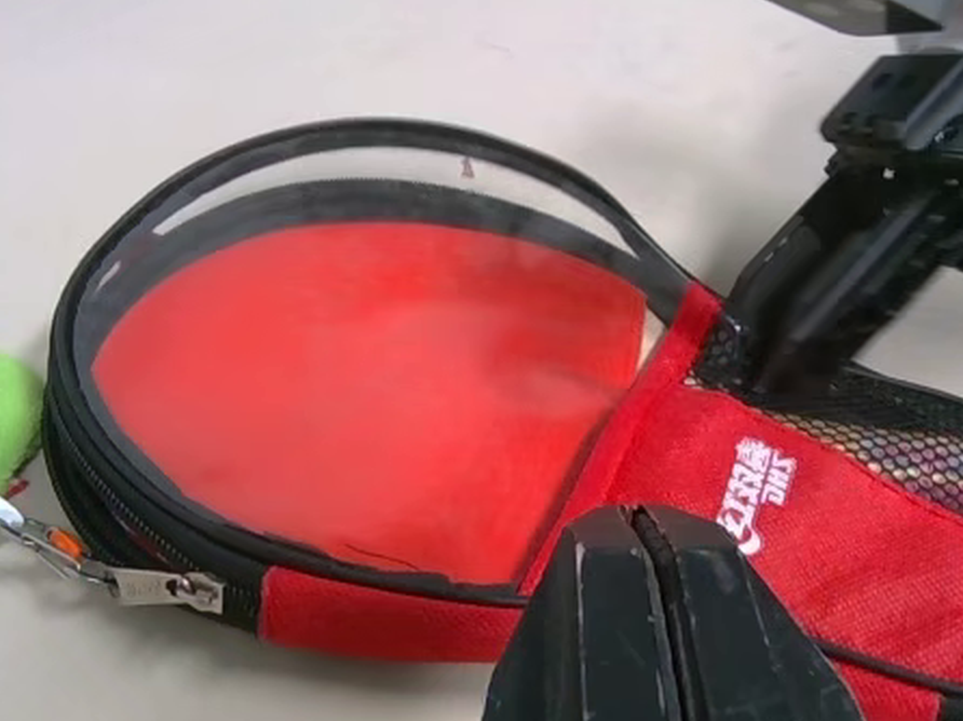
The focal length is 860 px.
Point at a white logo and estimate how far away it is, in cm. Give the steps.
Position in the image: (761, 478)
Endpoints: (727, 489), (780, 506)
Size in the image = √((780 - 727)² + (506 - 489)²) = 56 px
True size ≈ 1.3 cm
Depth = focal length × true size / size in the image = 860 × 1.3 / 56 = 20.0 cm
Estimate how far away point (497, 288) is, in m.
0.238
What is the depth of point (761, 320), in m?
0.235
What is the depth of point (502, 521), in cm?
18.9
